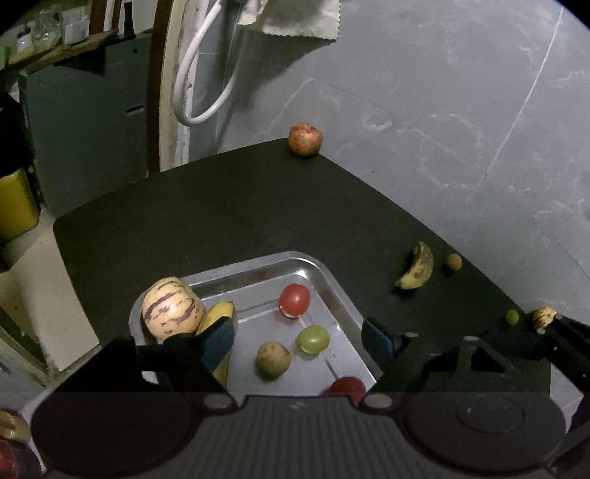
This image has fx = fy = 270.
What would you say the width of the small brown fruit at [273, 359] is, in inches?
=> Probably around 1.1 inches.
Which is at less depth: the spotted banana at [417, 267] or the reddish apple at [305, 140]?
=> Should be the spotted banana.
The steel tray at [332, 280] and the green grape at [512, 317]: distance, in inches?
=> Around 12.6 inches.
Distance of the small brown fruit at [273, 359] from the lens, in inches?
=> Somewhere near 8.0 inches.
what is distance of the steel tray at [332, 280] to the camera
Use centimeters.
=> Roughly 28.8 centimeters.
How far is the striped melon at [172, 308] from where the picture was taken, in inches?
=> About 7.2 inches.
